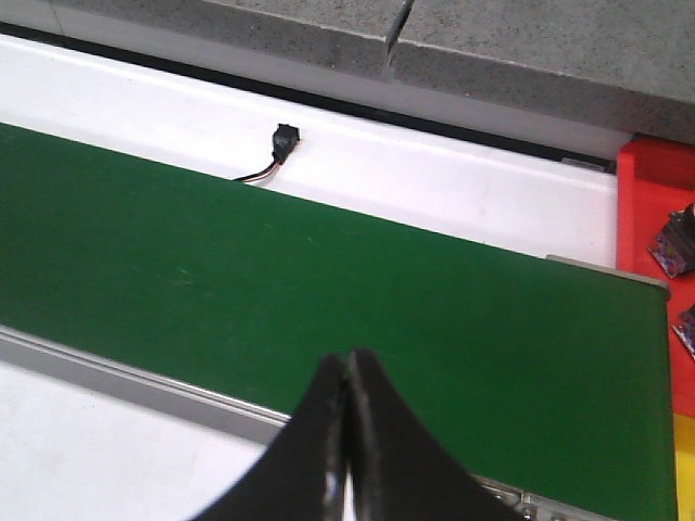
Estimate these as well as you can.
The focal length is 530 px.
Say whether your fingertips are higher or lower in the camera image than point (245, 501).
higher

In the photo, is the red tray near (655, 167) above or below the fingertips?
above

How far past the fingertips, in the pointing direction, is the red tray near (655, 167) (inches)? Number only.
14.1

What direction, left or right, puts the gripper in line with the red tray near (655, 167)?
right

